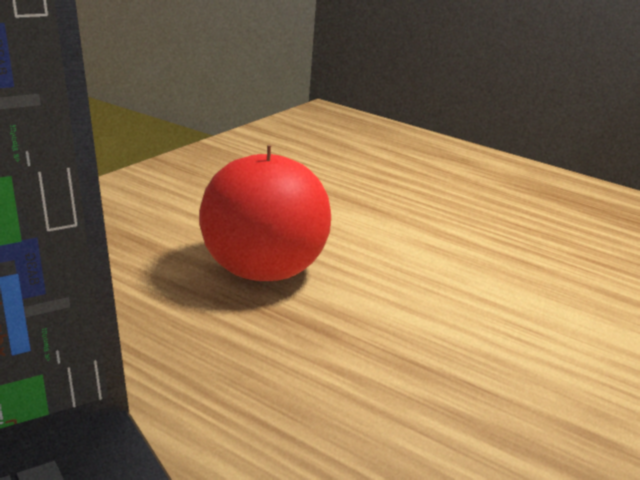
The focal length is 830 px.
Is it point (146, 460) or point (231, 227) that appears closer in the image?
point (146, 460)

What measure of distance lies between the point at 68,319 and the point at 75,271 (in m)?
0.022

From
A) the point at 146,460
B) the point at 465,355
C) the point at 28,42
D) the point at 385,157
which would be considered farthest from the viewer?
the point at 385,157

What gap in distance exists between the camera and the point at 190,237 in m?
0.581

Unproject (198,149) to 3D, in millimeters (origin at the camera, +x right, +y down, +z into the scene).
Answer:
(-108, -80, 733)

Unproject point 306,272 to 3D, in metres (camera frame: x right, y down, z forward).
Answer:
(-0.009, 0.022, 0.549)

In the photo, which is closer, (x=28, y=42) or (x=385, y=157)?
(x=28, y=42)

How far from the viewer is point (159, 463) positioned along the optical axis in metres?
0.363

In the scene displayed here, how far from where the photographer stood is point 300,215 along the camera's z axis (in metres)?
0.495

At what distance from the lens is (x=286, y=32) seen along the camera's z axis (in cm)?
272.7

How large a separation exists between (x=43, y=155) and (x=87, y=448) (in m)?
0.130

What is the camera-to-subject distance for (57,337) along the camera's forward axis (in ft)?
1.209

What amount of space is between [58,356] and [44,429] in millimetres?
34

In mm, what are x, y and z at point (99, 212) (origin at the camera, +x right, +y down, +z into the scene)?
(-98, -12, 369)

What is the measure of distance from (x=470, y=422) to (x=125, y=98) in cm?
300.6

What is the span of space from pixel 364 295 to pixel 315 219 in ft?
0.205

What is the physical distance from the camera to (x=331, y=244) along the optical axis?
1.930 ft

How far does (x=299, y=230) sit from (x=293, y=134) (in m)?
0.306

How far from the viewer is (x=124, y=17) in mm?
3090

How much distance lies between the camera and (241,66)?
2876 millimetres

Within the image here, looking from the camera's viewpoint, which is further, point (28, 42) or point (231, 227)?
point (231, 227)

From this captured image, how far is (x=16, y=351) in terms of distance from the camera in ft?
1.180

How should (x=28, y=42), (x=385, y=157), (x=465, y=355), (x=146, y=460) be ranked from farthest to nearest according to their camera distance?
(x=385, y=157) → (x=465, y=355) → (x=146, y=460) → (x=28, y=42)
